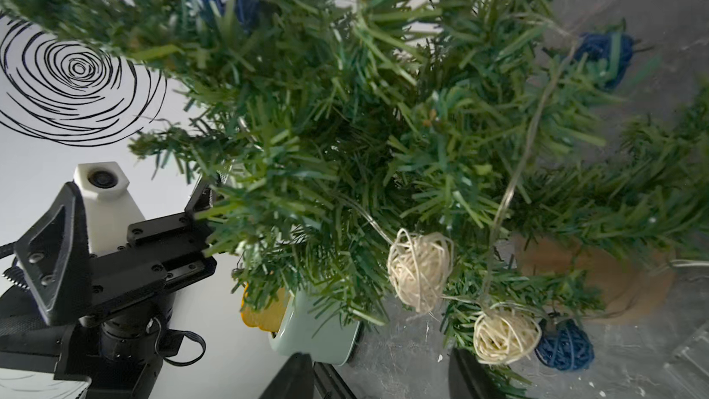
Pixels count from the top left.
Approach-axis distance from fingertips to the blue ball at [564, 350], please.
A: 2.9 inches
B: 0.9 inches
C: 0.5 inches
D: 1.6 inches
D
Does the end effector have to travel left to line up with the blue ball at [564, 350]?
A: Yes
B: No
B
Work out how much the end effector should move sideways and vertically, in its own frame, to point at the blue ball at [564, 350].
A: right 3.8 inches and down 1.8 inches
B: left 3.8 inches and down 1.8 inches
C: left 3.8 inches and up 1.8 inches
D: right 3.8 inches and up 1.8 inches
A
